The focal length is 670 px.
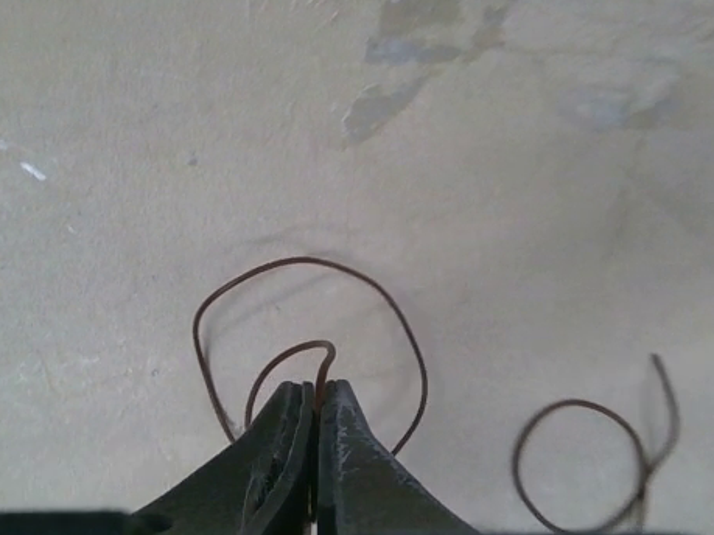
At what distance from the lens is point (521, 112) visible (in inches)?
9.17

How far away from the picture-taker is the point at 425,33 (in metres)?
0.232

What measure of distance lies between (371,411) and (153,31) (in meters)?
0.148

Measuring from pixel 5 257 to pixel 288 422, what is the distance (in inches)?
6.09

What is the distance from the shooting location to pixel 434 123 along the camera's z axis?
9.09 inches

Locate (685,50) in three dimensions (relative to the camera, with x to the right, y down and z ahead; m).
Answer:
(0.116, -0.077, 0.237)

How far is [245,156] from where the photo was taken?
0.227 meters

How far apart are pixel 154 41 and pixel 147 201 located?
0.054 meters

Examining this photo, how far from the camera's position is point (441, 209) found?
23.0cm

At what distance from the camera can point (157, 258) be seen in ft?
0.734

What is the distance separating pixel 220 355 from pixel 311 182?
66mm

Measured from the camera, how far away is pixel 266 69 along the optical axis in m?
0.229

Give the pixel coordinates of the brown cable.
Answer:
(302,260)

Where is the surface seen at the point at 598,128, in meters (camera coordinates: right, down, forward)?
(0.084, -0.048, 0.234)

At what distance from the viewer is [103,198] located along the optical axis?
8.80 inches
